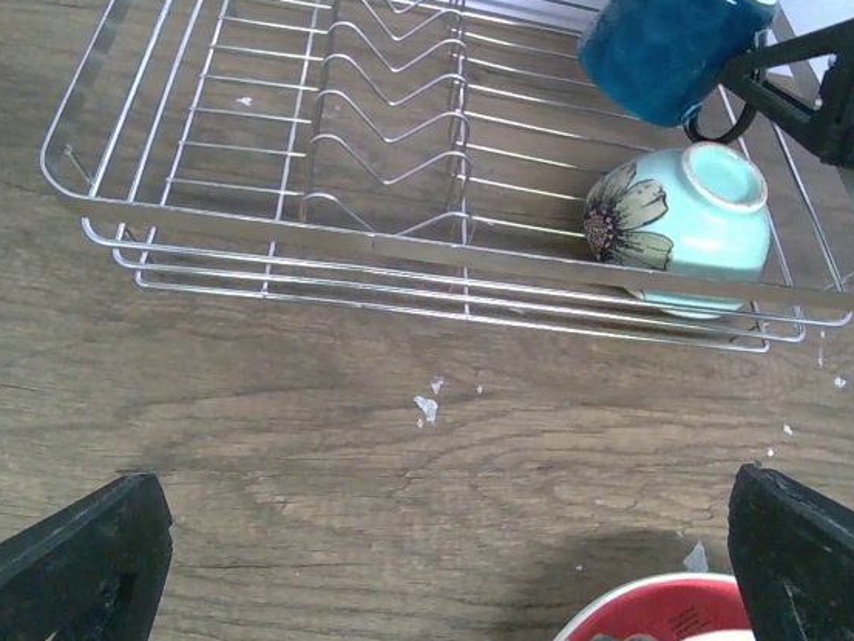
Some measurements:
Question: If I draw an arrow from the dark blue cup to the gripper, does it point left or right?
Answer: left

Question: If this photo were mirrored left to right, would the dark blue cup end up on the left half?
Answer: yes

